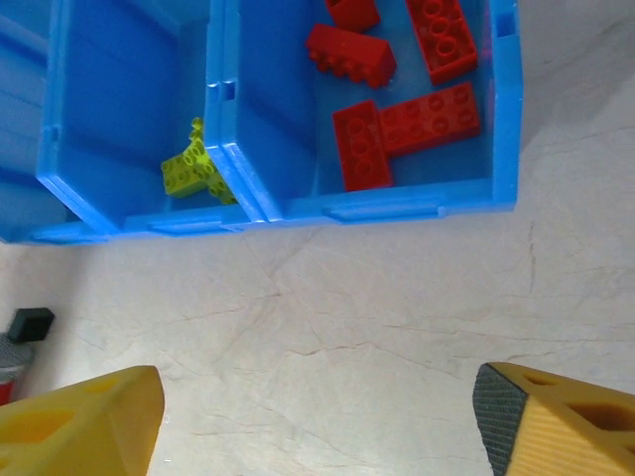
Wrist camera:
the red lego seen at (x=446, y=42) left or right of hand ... Right
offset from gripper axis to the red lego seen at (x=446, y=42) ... Right 9 cm, up 8 cm
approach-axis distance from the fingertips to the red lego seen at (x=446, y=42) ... 23 cm
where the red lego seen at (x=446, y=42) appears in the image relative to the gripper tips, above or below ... Above
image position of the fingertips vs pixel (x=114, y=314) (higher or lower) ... Lower
